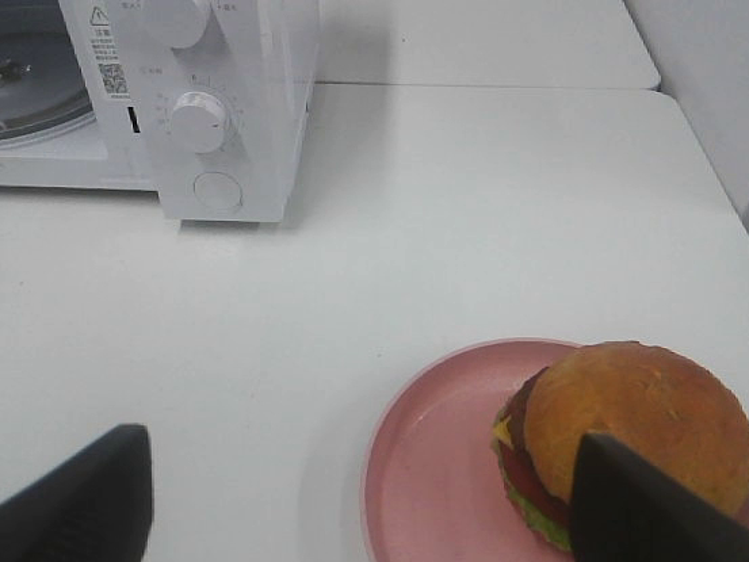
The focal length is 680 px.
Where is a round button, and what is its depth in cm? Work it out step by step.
Pixel: (216, 190)
Edge pixels: (195, 192), (241, 192)
Size in pixels = 241 - 195 = 46 px
Physical size ≈ 3.4 cm
Distance = focal length × physical size / size in pixels = 680 × 3.4 / 46 = 50.3 cm
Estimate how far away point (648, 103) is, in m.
0.651
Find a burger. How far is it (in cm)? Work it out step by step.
Pixel: (646, 396)
Edge pixels: (500, 464), (742, 413)
Size in pixels = √((742 - 500)² + (464 - 413)²) = 247 px
Physical size ≈ 11.4 cm
Distance = focal length × physical size / size in pixels = 680 × 11.4 / 247 = 31.4 cm
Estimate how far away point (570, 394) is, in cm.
30.5
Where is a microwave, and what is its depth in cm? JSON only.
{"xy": [171, 98], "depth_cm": 44.3}
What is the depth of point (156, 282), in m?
0.489
